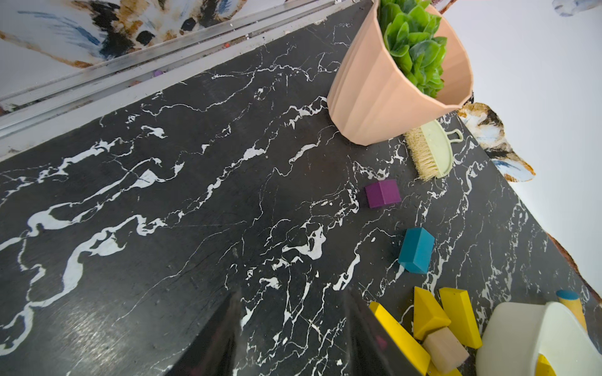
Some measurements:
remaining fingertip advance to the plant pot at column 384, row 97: 164 millimeters
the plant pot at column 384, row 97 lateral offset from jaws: 92 millimeters to the right
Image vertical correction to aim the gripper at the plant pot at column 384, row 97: Up
